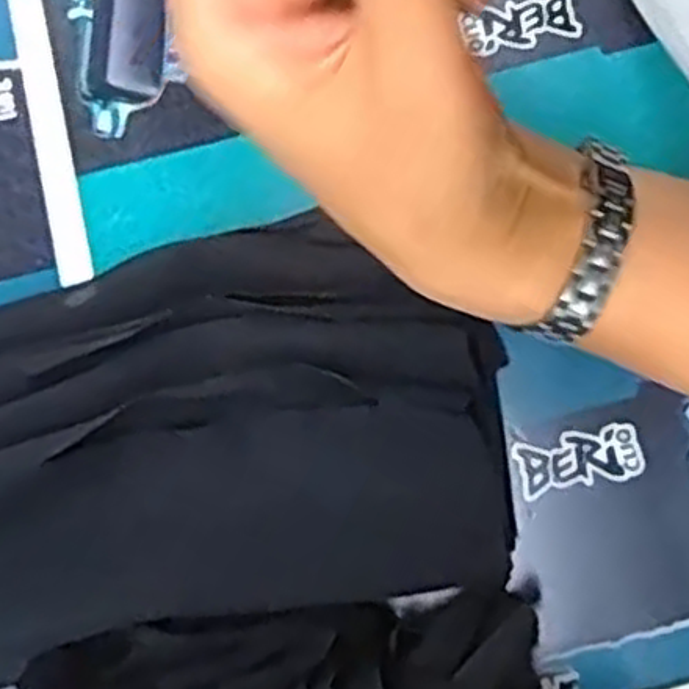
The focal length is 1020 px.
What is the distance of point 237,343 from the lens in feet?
1.115

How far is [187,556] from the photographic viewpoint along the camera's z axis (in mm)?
327

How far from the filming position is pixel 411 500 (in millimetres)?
314

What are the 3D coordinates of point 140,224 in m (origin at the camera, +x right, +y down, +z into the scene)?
(-0.070, -0.043, 0.372)

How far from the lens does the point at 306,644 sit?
0.321 metres

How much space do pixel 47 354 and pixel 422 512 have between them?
0.131 meters

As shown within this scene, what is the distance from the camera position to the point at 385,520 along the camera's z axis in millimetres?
314

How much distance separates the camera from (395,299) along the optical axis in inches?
13.04

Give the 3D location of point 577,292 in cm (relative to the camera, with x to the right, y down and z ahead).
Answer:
(6.2, -1.4, 26.8)

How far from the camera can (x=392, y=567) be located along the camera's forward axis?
31.3 centimetres

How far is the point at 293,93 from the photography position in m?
0.220

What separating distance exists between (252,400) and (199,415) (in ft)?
0.057

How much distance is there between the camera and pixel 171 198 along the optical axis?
0.371 metres

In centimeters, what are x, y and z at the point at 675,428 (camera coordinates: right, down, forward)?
(11.1, 2.8, 33.4)

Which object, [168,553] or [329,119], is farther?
[168,553]

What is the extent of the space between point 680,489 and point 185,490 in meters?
0.158

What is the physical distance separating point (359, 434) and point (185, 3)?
0.150 metres

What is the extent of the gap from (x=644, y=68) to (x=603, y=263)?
119 millimetres

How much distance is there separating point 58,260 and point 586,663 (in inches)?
8.80

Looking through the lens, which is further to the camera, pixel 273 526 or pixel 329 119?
pixel 273 526
